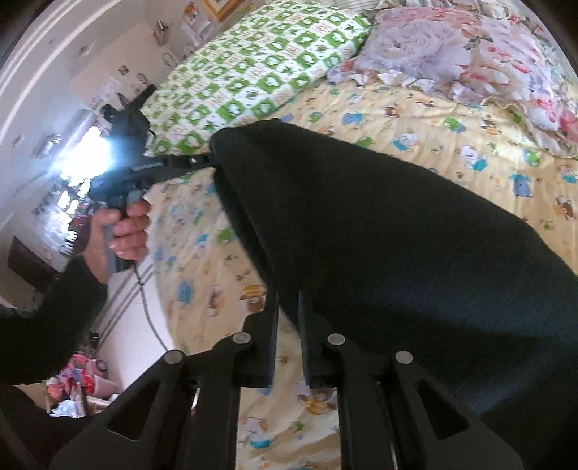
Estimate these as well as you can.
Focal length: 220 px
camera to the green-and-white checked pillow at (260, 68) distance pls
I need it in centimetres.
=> 34.3 cm
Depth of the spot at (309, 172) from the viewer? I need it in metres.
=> 0.190 m
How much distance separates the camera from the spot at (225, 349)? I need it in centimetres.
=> 7.0 cm
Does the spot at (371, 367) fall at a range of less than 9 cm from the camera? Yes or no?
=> Yes
